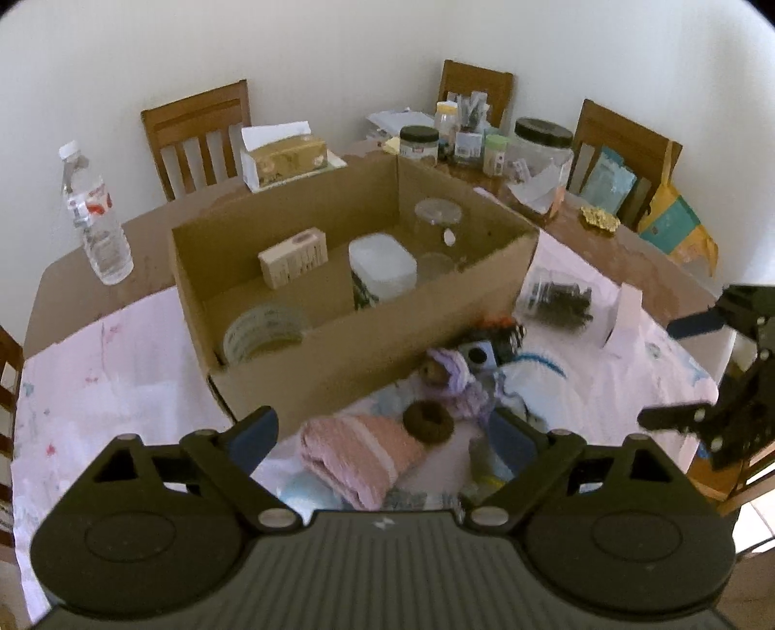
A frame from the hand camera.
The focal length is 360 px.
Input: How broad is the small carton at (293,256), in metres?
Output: Something like 0.044 metres.
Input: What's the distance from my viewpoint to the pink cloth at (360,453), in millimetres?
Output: It's 210 millimetres away.
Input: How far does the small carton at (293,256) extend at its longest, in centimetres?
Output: Roughly 8.2 centimetres at its longest.
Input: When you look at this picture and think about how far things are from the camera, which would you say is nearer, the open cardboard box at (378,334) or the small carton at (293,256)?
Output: Should be the open cardboard box.
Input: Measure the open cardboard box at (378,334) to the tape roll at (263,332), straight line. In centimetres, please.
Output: About 13.6 centimetres.
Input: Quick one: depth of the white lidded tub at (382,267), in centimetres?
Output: 29.5 centimetres or so.
